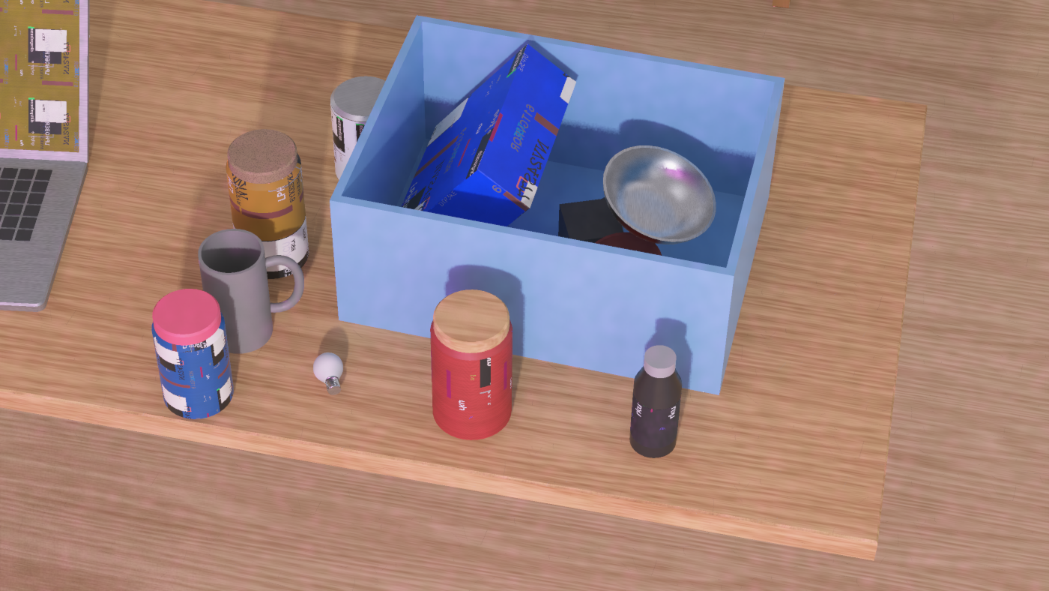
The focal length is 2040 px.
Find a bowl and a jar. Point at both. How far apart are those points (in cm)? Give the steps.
Bowl: pixel (658, 195), depth ≈ 214.2 cm
Jar: pixel (471, 364), depth ≈ 191.1 cm
Offset in the image plane ≈ 25.6 cm
Depth offset = 214.2 − 191.1 = 23.1 cm
Distance = √(offset in the image plane² + depth offset²) = √(25.6² + 23.1²) = 34.5 cm
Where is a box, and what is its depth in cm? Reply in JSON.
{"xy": [494, 144], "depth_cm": 203.6}
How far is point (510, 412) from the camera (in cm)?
200.7
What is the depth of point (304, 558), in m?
2.818
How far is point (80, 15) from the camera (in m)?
2.223
